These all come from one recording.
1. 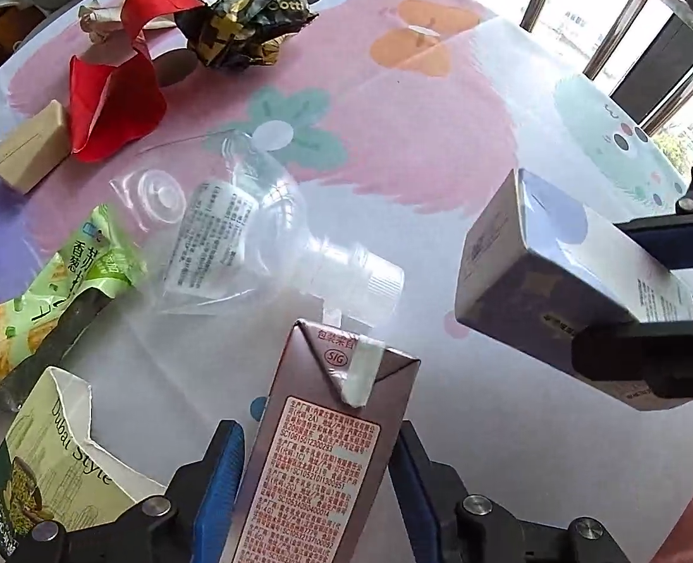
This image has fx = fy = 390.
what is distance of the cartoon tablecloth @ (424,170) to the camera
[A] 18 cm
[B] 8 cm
A

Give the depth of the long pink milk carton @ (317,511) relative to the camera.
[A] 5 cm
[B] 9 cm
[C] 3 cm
B

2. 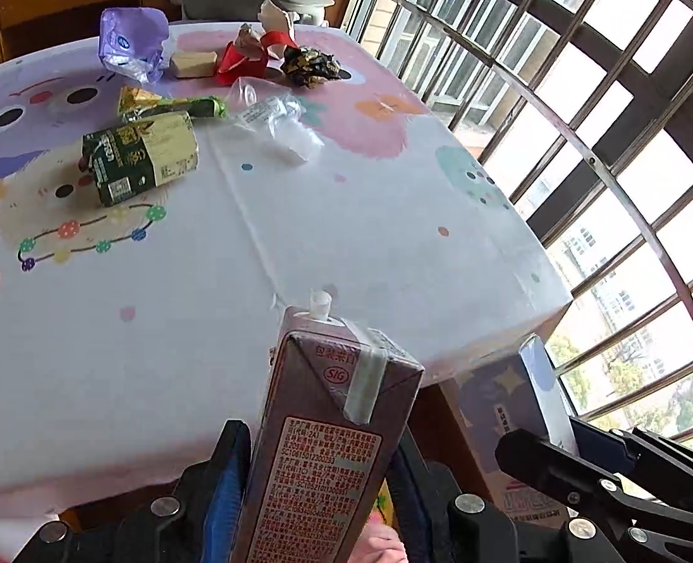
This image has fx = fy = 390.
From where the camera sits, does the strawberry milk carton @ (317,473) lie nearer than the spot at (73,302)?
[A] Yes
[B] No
A

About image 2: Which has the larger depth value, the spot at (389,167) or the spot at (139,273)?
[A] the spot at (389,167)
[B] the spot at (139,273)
A

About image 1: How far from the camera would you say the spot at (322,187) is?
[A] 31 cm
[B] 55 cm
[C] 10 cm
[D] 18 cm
D

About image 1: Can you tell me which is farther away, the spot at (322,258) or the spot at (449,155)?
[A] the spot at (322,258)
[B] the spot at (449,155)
B

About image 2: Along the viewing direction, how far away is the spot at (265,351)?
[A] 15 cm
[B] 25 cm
B

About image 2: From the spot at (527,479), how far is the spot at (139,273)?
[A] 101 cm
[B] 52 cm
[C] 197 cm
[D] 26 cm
D

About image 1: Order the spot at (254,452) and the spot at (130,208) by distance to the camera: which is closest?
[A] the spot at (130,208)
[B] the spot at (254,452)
B

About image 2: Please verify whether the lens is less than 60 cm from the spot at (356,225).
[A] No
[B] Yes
B

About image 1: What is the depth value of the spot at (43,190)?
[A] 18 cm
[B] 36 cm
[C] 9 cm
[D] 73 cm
A

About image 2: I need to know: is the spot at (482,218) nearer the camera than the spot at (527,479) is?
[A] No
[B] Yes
A

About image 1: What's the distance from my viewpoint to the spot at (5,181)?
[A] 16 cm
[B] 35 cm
A

